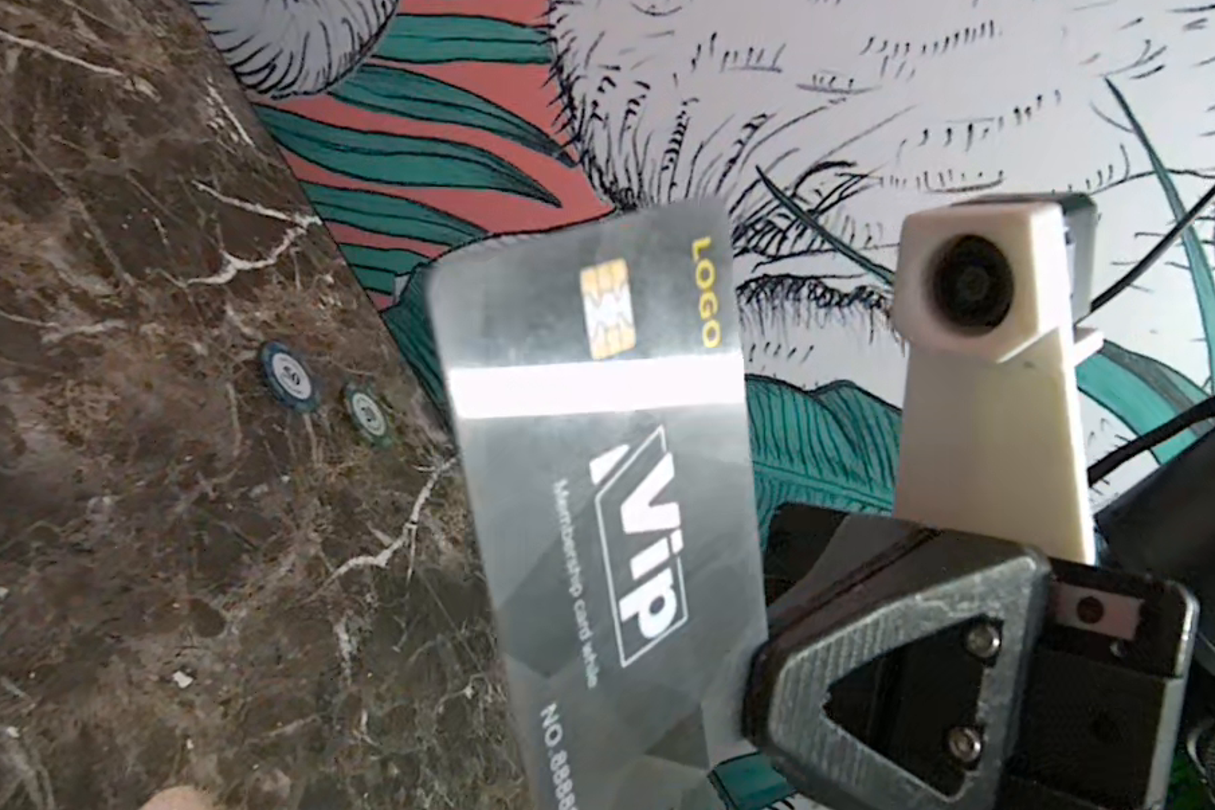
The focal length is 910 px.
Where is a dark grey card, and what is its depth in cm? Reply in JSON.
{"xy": [580, 321], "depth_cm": 11.7}
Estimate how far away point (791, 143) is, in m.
0.640
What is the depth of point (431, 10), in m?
0.649
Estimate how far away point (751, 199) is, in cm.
65.4
